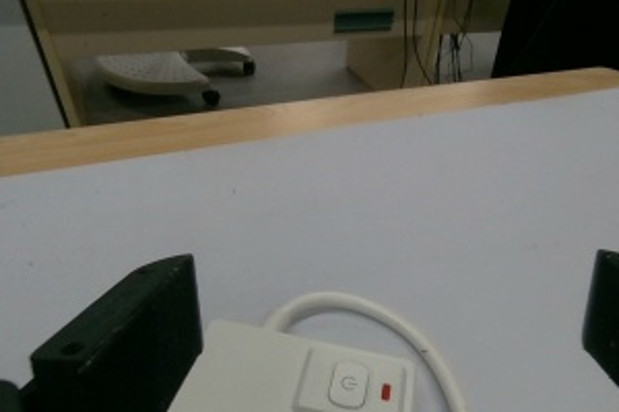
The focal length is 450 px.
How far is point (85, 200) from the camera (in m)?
0.27
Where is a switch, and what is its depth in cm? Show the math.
Location: (351, 388)
Endpoints: (344, 406), (354, 363)
Span in the image = sqrt((354 - 344)^2 + (406 - 363)^2) = 44 px
True span: about 1.6 cm
Depth = focal length * true span / span in the image = 450 * 1.6 / 44 = 16.4 cm
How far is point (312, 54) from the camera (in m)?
2.26
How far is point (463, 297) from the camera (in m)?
0.24
